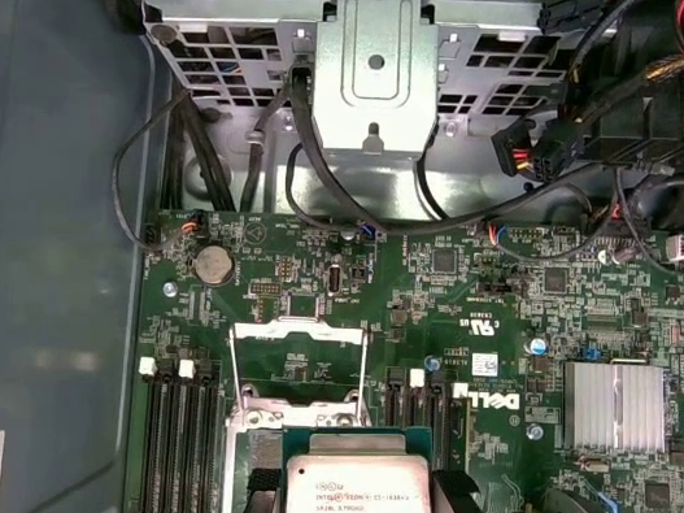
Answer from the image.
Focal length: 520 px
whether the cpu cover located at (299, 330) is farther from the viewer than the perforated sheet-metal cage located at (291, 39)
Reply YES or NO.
YES
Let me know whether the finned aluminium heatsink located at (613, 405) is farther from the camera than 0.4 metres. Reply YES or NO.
NO
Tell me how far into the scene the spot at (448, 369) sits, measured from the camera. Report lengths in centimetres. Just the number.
27
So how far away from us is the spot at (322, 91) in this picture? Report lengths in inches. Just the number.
8
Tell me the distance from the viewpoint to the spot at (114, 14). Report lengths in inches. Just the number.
9
